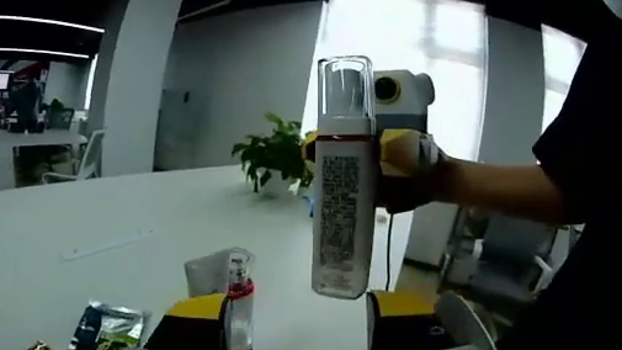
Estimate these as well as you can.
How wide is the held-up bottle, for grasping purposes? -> Approx. 3 centimetres.
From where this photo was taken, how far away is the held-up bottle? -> Approx. 12 centimetres.
